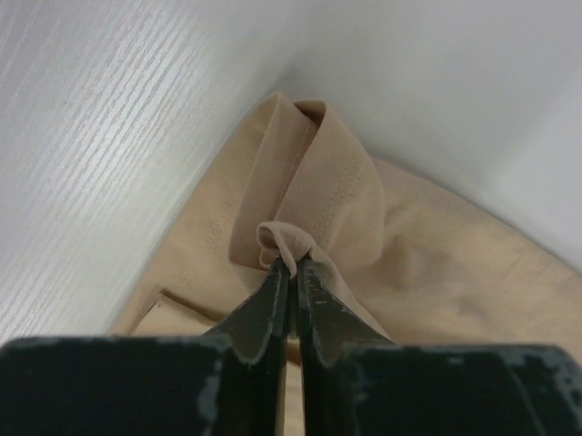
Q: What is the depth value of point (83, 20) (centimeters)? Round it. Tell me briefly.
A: Point (83, 20) lies at roughly 16 cm from the camera.
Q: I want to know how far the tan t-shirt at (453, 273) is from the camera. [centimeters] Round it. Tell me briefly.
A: From the lens, the tan t-shirt at (453, 273) is about 23 cm away.
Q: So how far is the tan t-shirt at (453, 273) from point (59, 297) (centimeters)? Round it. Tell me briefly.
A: The vector from the tan t-shirt at (453, 273) to point (59, 297) has a length of 22 cm.
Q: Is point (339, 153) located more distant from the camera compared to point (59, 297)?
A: no
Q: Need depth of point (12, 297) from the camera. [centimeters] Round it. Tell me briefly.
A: Relative to the camera, point (12, 297) sits at a depth of 20 cm.
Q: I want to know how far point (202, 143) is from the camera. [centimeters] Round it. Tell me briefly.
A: Point (202, 143) appears at a camera distance of 19 cm.
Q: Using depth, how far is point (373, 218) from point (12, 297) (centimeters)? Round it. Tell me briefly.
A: The estimated distance from point (12, 297) to point (373, 218) is 19 cm.
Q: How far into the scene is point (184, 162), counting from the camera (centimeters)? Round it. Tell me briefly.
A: Point (184, 162) has a depth from the camera of 19 cm.
